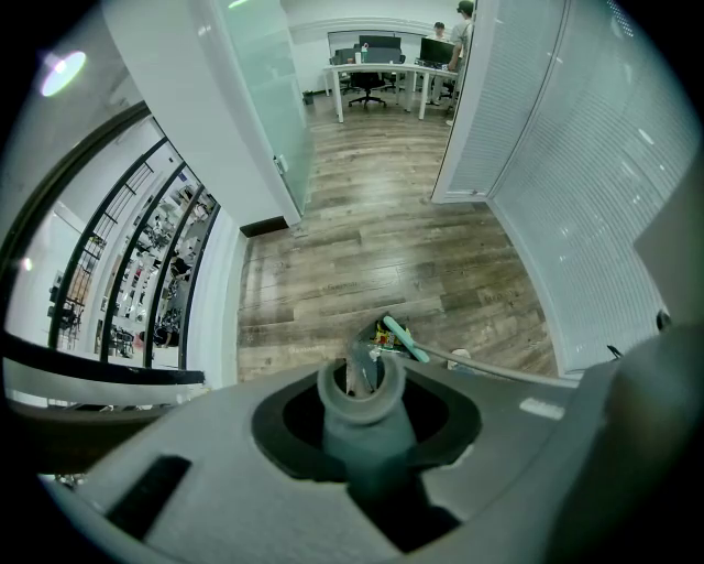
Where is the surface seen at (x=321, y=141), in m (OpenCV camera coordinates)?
(-0.360, -1.487, 1.471)

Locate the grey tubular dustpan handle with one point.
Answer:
(361, 388)

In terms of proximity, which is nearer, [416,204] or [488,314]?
[488,314]

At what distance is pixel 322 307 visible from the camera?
758 mm

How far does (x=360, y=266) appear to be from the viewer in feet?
2.727

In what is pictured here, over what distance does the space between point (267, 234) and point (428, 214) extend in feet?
3.342

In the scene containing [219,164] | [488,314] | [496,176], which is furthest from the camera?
[496,176]

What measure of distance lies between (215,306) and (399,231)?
3.503ft

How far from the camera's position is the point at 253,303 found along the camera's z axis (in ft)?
2.592

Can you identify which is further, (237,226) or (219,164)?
(237,226)

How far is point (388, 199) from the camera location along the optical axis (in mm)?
1011

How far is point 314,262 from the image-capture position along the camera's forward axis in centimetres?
85.9

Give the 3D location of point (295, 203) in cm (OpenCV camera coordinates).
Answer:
(-34.8, -44.5, 88.9)

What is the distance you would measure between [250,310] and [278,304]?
0.561 feet

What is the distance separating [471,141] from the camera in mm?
597

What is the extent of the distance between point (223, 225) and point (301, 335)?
0.913 metres

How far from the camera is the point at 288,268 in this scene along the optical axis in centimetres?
85.7

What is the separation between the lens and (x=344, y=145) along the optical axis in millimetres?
1378
